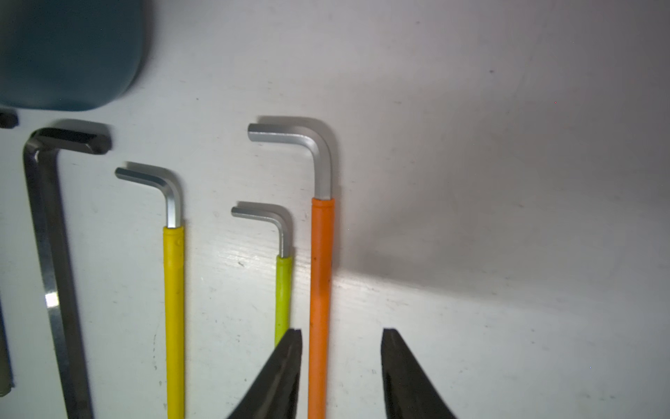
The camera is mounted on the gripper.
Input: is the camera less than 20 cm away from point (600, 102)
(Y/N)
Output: Y
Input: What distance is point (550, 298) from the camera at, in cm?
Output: About 12.0 cm.
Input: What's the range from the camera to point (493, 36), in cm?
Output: Estimated at 10.0 cm.
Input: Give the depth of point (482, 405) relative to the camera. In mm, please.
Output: I'd estimate 137 mm.
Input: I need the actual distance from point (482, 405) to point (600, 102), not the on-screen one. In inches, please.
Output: I'd say 6.1 in.
